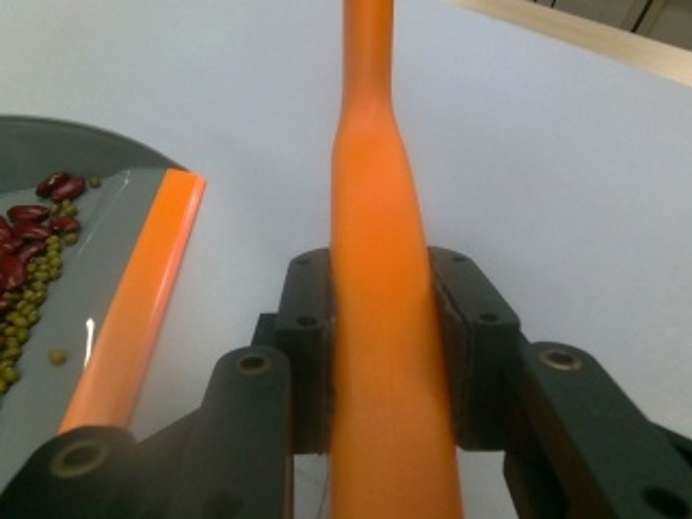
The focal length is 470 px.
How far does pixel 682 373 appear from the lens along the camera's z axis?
0.170 metres

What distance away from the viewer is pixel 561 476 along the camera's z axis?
0.056 m

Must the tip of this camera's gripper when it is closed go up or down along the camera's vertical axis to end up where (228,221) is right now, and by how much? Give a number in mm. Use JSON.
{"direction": "up", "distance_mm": 22}

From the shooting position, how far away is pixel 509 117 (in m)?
0.261

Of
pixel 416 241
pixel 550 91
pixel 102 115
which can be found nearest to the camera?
pixel 416 241

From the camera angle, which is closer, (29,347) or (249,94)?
(29,347)

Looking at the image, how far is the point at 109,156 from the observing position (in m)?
0.216

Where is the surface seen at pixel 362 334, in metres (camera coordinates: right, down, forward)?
(0.003, 0.014, 0.088)

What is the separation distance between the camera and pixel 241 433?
56 mm

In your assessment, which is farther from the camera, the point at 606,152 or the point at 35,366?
the point at 606,152

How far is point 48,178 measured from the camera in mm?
205

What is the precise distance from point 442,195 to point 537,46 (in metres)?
0.168

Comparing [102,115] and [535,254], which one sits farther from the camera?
[102,115]

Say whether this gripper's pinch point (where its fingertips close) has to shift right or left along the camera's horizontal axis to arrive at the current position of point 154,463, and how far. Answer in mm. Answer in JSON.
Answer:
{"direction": "left", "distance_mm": 31}

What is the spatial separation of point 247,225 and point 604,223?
0.160 meters

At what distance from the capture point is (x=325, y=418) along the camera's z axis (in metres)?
0.079

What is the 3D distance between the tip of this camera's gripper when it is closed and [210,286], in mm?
87

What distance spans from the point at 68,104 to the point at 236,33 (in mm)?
116

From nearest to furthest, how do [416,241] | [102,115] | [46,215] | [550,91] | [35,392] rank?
[416,241], [35,392], [46,215], [102,115], [550,91]

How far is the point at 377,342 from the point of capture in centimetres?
8.7

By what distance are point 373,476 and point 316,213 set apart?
5.76 inches

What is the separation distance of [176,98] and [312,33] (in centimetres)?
10.8

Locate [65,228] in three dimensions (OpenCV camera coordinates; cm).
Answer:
(-11.5, -1.3, 18.9)

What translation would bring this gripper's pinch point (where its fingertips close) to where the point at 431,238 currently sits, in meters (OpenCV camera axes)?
(0.030, -0.015, 0.088)

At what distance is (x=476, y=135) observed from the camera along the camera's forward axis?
0.250m

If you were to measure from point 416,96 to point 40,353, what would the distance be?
22.1 cm

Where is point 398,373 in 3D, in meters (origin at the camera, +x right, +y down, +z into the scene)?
(0.009, 0.020, 0.083)
